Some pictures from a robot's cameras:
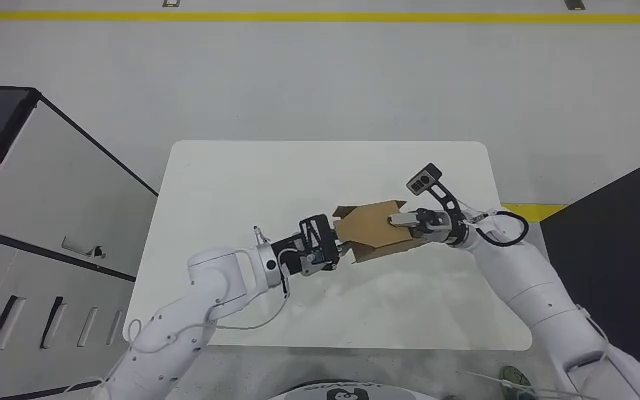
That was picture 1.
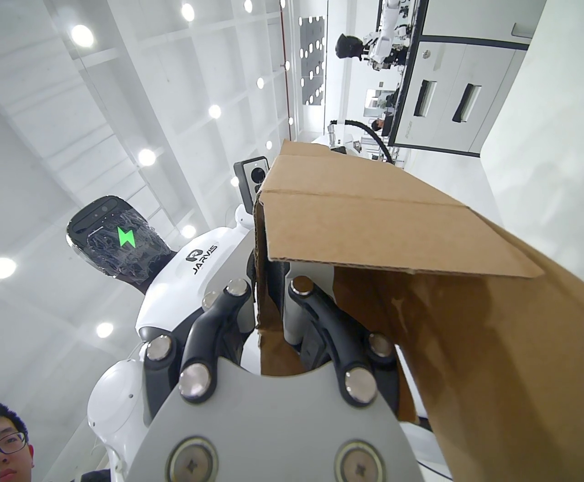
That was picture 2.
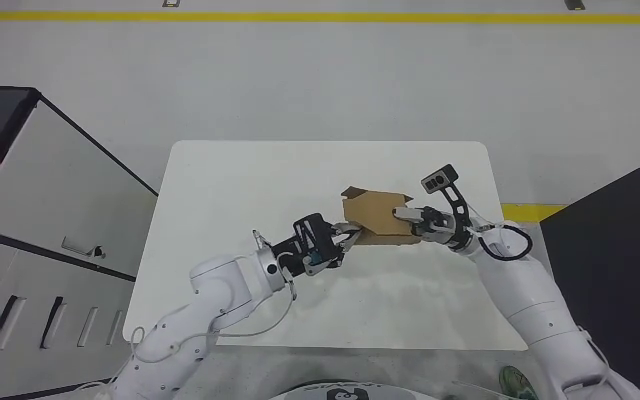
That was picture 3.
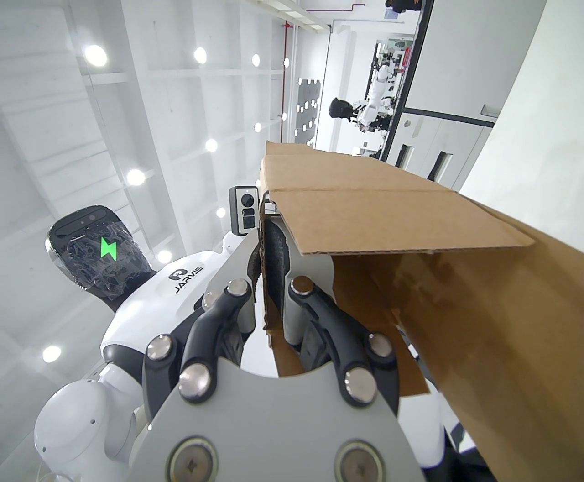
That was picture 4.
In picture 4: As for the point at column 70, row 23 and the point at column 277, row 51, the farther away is the point at column 277, row 51.
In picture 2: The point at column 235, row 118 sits 4.94 m from the camera.
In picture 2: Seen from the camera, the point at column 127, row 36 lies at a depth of 2.65 m.
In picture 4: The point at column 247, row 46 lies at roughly 4.67 m from the camera.
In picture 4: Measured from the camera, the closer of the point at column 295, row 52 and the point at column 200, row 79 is the point at column 200, row 79.
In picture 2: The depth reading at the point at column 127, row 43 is 2.68 m.
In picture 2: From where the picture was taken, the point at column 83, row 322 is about 3.13 m away.
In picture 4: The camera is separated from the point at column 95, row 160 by 2.79 m.
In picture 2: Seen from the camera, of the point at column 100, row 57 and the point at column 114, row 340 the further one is the point at column 114, row 340.
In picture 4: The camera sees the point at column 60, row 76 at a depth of 2.23 m.
